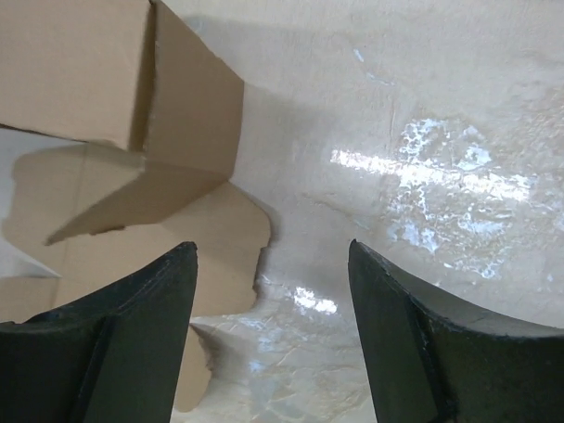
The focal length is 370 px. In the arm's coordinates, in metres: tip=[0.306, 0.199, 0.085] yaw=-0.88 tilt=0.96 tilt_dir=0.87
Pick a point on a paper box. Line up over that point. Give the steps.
Paper box: at (105, 70)
Spot straight below the gripper: (303, 242)
Offset right in the picture ≈ -0.059 m
Offset up in the picture ≈ 0.070 m
Picture right, in the arm's axes = (cos(yaw), sin(yaw)) = (cos(-0.88), sin(-0.88)) = (0.637, -0.771)
Picture up, in the arm's axes = (-sin(yaw), cos(yaw)) = (0.771, 0.637)
Move = offset right × picture right + offset up × picture up = -0.059 × (0.637, -0.771) + 0.070 × (0.771, 0.637) = (0.016, 0.090) m
New position = tip + move = (0.306, 0.199) + (0.016, 0.090) = (0.322, 0.289) m
Length of the move = √(0.016² + 0.090²) = 0.091 m
Already lined up (within 0.02 m)? 0.091 ≥ 0.02, so no
